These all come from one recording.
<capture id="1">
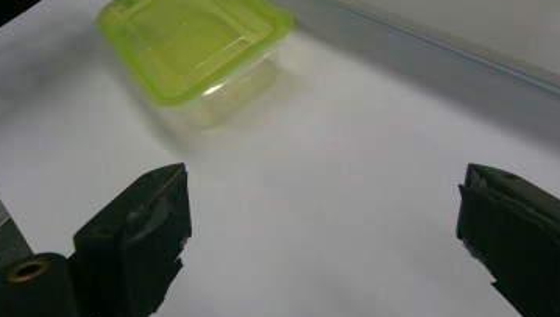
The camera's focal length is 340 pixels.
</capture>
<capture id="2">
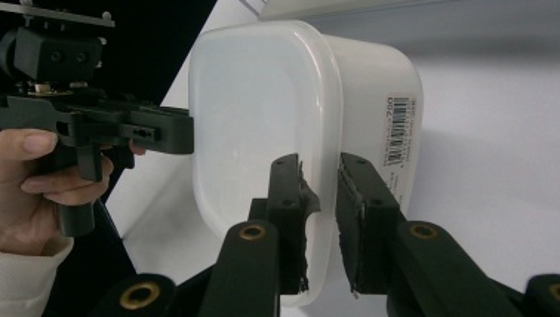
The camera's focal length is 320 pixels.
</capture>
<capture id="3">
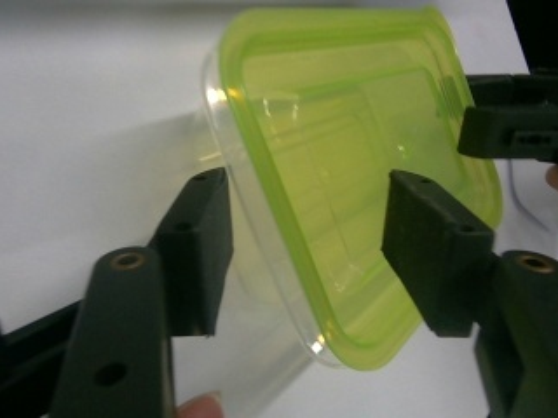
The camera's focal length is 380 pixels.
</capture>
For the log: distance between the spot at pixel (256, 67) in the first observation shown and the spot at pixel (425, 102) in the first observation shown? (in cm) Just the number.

13.8

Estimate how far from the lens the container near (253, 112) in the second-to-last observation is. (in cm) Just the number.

16.0

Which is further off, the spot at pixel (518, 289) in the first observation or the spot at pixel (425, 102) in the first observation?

spot at pixel (425, 102) in the first observation

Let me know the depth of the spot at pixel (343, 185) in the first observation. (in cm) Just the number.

22.1

